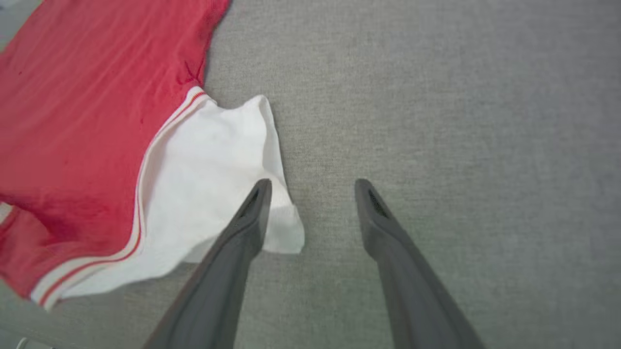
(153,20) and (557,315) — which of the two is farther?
(153,20)

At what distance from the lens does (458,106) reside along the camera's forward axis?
5.19 inches

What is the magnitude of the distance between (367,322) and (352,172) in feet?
0.25

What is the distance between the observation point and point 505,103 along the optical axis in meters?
0.13

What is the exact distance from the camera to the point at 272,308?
0.413 feet

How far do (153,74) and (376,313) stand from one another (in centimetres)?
22.1

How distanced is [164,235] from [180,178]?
0.119ft

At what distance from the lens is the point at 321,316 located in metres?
0.12

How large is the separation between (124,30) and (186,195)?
182 mm

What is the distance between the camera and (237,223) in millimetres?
82

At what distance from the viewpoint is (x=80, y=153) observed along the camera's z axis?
0.17 metres

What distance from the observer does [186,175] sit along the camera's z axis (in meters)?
0.14

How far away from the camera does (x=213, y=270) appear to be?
0.218ft

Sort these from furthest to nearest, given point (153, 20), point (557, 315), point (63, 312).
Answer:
1. point (153, 20)
2. point (63, 312)
3. point (557, 315)

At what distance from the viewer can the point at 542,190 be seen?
0.12 m

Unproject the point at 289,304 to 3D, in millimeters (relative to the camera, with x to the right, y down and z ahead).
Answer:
(-10, 71, 125)

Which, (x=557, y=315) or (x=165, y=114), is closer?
(x=557, y=315)

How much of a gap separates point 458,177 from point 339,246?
7.3 centimetres

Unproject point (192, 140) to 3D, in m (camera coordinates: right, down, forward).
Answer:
(-0.074, -0.020, 0.149)

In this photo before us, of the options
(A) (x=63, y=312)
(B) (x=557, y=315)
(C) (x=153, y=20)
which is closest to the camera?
(B) (x=557, y=315)

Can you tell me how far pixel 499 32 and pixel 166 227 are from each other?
23.8cm

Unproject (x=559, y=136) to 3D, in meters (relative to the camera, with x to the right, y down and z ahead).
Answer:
(0.133, -0.019, 0.119)
